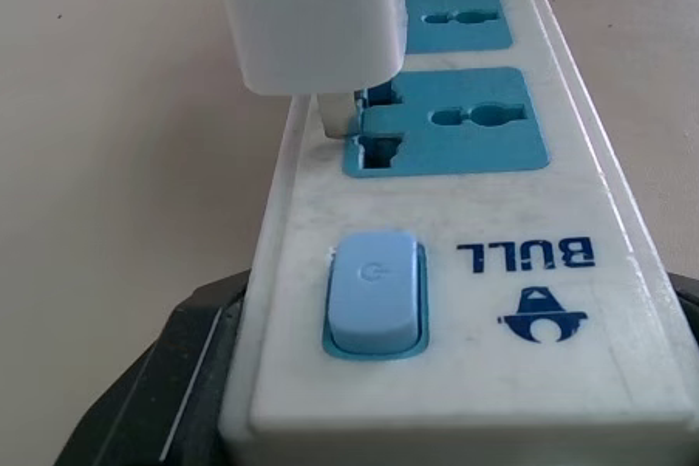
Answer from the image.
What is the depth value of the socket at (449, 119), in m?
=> It's about 0.110m away.
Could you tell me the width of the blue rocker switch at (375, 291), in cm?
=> Around 1.1cm across.
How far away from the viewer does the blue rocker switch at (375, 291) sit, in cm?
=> It's about 7.4cm away.
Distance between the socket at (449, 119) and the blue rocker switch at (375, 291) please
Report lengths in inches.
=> About 1.9in, straight-line.
